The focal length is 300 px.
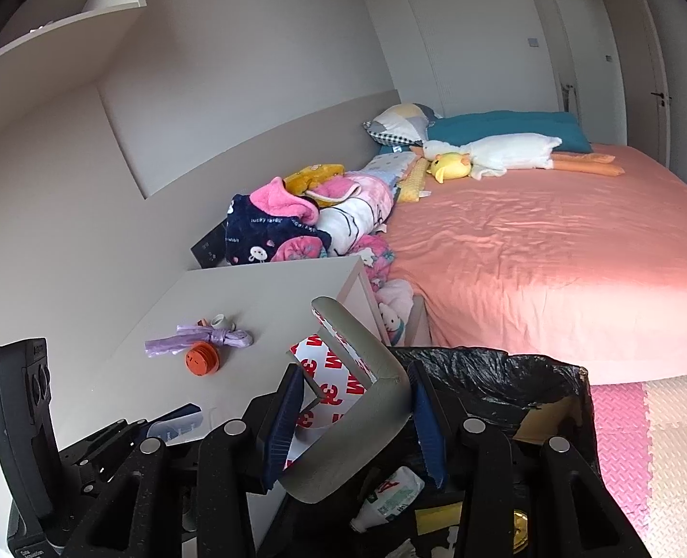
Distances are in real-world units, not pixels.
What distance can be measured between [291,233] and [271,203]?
0.105m

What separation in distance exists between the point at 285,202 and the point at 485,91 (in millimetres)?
2542

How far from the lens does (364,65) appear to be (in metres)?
1.752

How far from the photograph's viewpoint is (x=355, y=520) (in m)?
0.357

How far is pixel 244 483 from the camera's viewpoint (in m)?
0.059

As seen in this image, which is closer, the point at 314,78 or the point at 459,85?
the point at 314,78

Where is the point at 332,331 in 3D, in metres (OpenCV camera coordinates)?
(-0.005, 0.022, 0.125)

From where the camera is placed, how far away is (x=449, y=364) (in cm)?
36.4

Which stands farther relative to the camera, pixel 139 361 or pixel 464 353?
pixel 139 361

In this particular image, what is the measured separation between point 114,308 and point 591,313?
1.187 metres

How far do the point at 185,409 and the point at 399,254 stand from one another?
804mm

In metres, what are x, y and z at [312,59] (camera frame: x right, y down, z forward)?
(-0.170, -1.123, 1.196)

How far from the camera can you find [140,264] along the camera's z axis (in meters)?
0.574

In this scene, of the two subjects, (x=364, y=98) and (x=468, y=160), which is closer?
(x=468, y=160)

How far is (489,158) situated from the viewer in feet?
4.117

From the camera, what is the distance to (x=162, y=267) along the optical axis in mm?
629

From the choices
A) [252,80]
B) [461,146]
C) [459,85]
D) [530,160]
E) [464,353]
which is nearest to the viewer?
[464,353]

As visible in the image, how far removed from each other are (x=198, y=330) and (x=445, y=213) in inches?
38.22

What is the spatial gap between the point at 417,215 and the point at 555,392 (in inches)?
36.19

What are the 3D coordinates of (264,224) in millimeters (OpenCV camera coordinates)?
(-192, -133, 691)

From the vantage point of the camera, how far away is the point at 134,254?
22.01 inches

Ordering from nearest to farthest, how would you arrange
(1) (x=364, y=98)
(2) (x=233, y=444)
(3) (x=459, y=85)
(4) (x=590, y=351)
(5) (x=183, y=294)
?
(2) (x=233, y=444) → (5) (x=183, y=294) → (4) (x=590, y=351) → (1) (x=364, y=98) → (3) (x=459, y=85)

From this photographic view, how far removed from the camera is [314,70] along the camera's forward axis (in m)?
1.219
